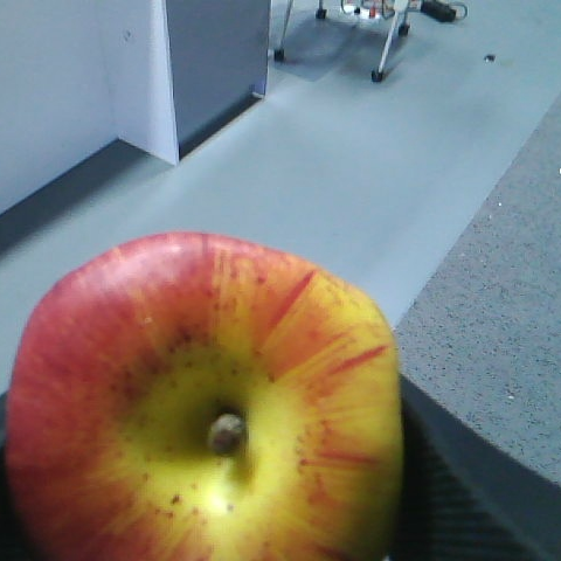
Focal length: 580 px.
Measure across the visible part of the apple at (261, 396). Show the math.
True span ~ 6.4 cm
Endpoints: (8, 396), (400, 396)
Span in the image = 400 - 8 = 392 px
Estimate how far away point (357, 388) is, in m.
0.092
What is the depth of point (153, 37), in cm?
192.5
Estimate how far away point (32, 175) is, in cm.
209.4
